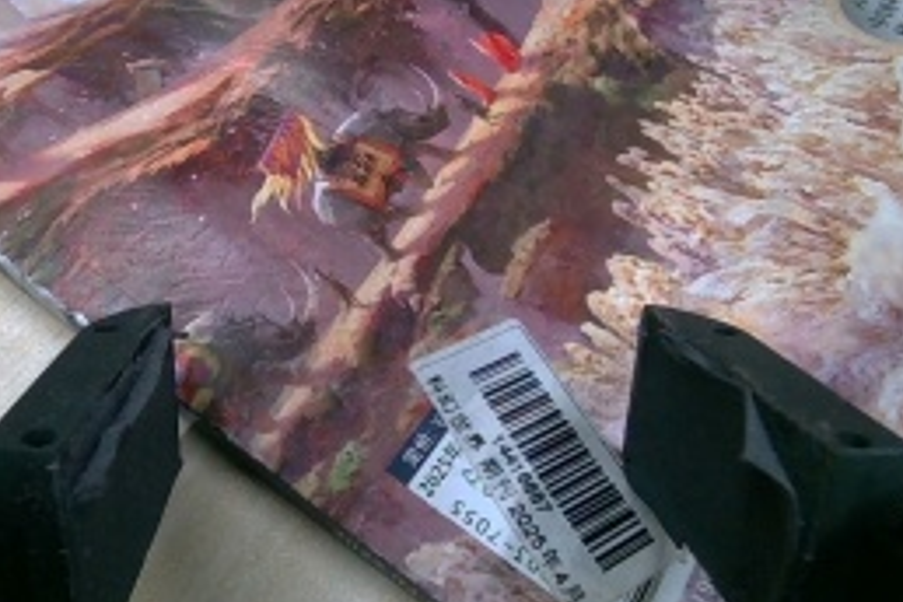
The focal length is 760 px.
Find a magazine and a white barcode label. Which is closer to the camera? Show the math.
Magazine: at (397, 131), depth ≈ 13.8 cm
White barcode label: at (537, 453), depth ≈ 11.0 cm
Depths: 11.0 < 13.8
Answer: white barcode label
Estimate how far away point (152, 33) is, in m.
0.144
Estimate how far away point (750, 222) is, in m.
0.136
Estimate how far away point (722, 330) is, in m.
0.089
